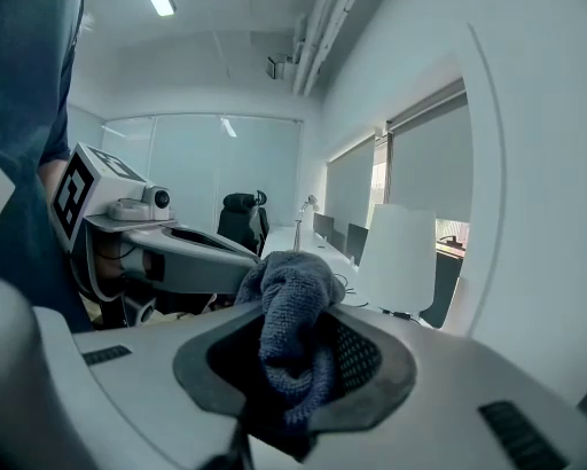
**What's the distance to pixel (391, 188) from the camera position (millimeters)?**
Depth: 1102 mm.

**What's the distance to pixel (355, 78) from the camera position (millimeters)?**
Depth: 1190 mm.

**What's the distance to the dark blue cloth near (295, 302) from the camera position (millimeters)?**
Depth: 81 mm.

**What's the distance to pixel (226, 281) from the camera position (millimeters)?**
Depth: 117 mm.

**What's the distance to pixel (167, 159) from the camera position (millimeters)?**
Depth: 2291 mm.

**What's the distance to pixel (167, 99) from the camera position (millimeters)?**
Depth: 2037 mm.

